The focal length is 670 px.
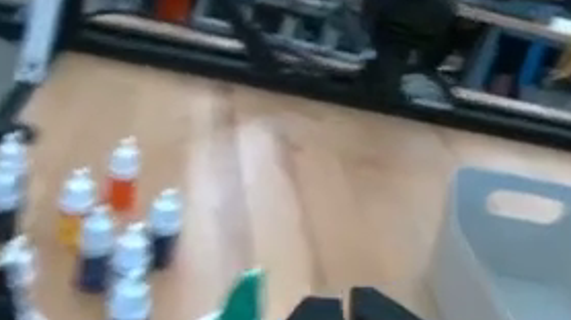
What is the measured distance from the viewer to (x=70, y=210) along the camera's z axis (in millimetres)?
381

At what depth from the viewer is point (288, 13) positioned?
2269 mm

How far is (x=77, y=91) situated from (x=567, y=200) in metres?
0.425

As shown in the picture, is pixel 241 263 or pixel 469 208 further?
pixel 469 208

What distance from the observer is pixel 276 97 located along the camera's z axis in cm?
73.4

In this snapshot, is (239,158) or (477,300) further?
(239,158)

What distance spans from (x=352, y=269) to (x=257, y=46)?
352 millimetres

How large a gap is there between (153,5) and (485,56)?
4.364 feet

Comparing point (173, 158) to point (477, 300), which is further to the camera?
point (173, 158)

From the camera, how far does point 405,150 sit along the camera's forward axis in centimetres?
68.1

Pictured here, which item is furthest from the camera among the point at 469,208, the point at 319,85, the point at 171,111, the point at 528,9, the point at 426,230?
the point at 528,9

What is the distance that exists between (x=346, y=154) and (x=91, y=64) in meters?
0.276

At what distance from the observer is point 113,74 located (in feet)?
2.221

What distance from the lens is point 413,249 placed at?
498 millimetres

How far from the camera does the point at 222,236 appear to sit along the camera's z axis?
0.446 metres

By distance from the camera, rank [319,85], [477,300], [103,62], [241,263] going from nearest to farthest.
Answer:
[477,300] → [241,263] → [103,62] → [319,85]

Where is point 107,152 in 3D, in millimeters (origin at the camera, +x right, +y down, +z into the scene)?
(-138, -5, 518)

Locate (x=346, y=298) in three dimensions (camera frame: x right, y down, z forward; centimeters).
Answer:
(3.8, 8.7, 41.3)

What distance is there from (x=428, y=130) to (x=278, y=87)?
0.579 feet

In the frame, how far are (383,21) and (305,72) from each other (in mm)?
102

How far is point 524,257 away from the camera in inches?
18.70

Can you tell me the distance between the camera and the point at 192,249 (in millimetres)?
424

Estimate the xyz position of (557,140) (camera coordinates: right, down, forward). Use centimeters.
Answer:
(33.3, -2.3, 82.1)
